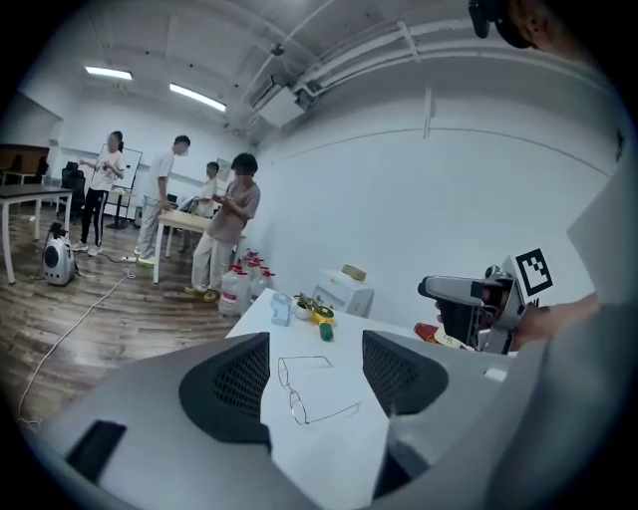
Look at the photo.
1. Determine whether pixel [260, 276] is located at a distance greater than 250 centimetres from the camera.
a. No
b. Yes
a
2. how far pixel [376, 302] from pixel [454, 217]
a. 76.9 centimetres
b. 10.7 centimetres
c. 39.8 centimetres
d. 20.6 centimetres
a
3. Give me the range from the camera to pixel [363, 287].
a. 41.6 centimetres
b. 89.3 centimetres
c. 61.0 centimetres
b
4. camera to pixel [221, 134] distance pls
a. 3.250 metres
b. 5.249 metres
a
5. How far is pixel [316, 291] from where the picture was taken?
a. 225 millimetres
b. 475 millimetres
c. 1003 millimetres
c
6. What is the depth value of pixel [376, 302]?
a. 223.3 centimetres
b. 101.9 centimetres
b
